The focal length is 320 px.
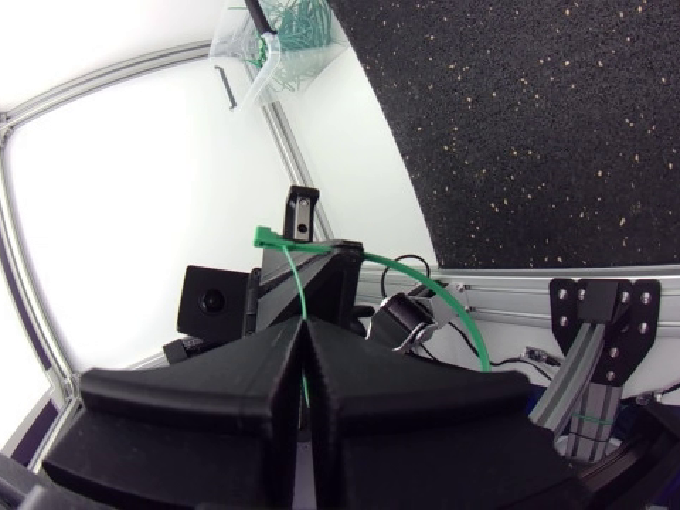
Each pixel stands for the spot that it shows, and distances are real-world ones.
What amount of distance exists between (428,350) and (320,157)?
1.674ft

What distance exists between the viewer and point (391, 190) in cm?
59.1

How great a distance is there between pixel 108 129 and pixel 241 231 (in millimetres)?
438

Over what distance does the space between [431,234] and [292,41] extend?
42.3 cm

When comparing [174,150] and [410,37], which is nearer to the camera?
[410,37]

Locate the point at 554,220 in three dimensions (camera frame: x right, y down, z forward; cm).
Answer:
(27.0, -3.9, 33.7)

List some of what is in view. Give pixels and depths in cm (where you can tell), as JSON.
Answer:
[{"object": "tie", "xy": [285, 245]}, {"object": "bin", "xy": [269, 51], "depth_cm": 38.8}]

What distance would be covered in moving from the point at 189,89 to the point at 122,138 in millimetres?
216

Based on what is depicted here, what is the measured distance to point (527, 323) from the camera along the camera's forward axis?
40.4cm

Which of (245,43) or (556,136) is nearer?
(556,136)

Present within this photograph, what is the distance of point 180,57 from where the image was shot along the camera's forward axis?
2.101ft

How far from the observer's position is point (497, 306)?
444 millimetres

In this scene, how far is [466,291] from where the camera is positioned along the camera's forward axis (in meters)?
0.48

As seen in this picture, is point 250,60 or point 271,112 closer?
point 250,60

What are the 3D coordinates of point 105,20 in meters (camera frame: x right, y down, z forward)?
(-0.466, -0.479, 0.389)

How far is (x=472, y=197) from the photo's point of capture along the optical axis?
433mm

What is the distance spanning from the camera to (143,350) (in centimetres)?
64.5

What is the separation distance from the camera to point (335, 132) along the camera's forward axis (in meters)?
0.65
